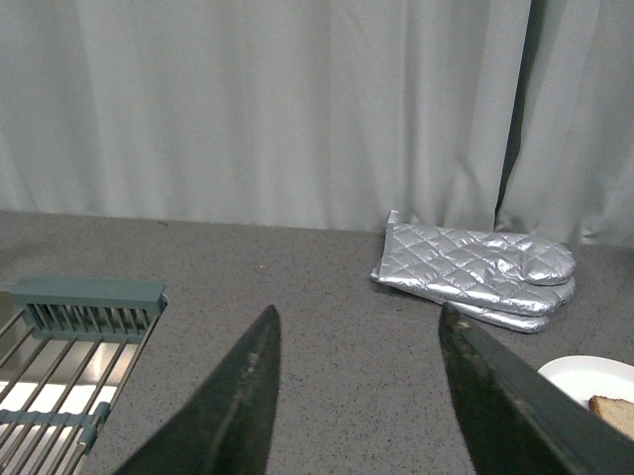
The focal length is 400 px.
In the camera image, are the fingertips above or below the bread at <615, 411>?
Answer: above
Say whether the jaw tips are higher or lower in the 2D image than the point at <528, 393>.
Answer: higher
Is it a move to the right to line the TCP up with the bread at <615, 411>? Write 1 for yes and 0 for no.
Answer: 1
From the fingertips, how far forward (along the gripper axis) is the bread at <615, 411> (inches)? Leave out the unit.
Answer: 6
